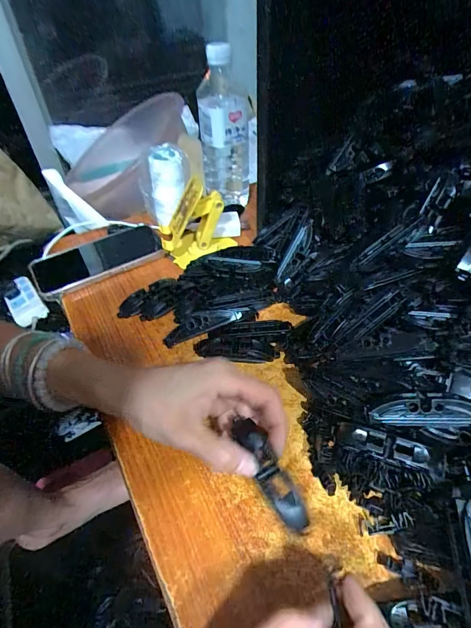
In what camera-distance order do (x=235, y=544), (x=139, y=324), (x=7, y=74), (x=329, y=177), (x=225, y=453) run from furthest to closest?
(x=7, y=74) → (x=329, y=177) → (x=139, y=324) → (x=235, y=544) → (x=225, y=453)

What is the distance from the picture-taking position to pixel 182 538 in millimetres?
252

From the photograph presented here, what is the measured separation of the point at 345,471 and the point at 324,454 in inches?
0.75

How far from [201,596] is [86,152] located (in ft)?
3.86

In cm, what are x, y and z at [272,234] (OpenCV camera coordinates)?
(4.5, -9.7, 43.7)

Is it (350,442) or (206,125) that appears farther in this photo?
(206,125)

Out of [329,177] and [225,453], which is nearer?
[225,453]

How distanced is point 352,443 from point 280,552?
9.0 centimetres

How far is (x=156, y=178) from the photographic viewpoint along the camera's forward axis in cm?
48.0

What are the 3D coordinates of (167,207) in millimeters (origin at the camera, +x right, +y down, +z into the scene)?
(-97, -152, 514)

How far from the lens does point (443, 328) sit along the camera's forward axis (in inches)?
11.82

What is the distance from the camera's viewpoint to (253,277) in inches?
16.58

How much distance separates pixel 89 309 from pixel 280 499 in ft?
1.02

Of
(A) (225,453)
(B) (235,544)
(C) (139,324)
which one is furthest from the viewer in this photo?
(C) (139,324)

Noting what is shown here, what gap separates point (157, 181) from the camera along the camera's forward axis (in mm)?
484

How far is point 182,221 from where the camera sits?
44.8 centimetres

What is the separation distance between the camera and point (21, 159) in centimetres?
110.7

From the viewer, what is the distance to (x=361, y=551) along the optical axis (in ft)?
0.80

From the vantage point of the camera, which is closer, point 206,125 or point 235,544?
point 235,544

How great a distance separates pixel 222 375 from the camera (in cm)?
22.9

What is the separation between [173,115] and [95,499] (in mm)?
822

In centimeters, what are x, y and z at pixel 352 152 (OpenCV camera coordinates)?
(14.4, -19.8, 44.4)

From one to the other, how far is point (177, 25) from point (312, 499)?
1585 mm
